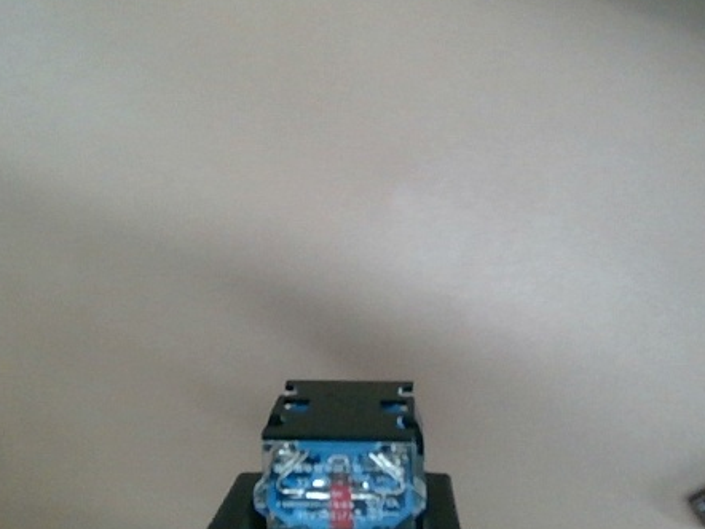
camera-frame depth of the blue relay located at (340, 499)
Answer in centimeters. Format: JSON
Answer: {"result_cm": 12.9}
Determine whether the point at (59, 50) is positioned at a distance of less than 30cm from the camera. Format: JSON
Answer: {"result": false}
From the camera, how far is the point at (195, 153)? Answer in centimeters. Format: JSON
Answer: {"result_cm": 42.3}
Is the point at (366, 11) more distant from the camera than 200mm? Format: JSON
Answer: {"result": true}
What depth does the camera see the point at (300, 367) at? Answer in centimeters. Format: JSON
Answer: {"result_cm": 41.0}
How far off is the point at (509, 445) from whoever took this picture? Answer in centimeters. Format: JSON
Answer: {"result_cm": 38.8}
